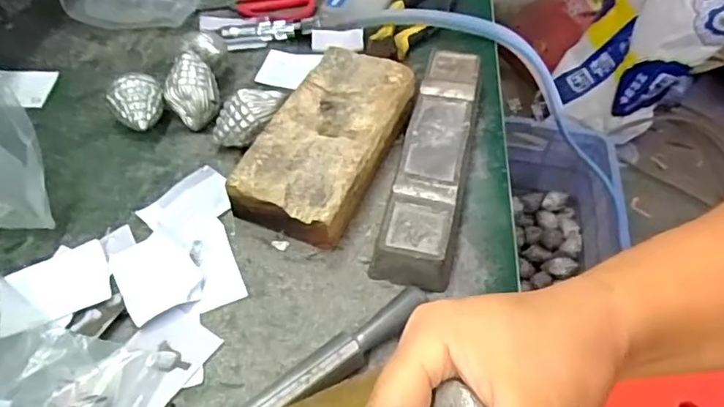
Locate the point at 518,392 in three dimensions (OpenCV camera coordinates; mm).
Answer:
(54, 65, 201)

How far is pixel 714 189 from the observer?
1.392 meters

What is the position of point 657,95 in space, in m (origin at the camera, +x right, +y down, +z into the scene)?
(0.677, -0.247, 1.335)

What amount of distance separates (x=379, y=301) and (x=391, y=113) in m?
0.158

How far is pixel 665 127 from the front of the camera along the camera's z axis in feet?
4.942

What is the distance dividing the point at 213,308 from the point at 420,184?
0.574 ft

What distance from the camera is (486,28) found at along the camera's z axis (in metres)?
0.601

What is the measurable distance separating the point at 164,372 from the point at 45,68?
381 millimetres

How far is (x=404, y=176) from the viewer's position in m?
0.444

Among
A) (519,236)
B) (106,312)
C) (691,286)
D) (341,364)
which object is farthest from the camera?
(519,236)

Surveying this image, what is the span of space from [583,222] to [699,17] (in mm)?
463

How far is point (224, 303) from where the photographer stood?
404mm

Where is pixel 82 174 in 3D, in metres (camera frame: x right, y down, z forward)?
(-0.237, -0.024, 0.493)

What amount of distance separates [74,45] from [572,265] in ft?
3.215

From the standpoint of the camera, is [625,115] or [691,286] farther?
[625,115]

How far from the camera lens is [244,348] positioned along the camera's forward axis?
0.385 meters

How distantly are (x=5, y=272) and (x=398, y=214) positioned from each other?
0.286 metres

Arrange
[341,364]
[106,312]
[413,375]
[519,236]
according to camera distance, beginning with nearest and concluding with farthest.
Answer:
1. [413,375]
2. [341,364]
3. [106,312]
4. [519,236]

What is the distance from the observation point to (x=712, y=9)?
1108 mm

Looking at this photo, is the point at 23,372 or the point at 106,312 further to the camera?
the point at 106,312

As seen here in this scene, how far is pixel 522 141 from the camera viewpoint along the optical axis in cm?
122.6

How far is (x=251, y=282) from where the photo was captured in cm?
41.8

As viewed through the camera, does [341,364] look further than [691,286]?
Yes
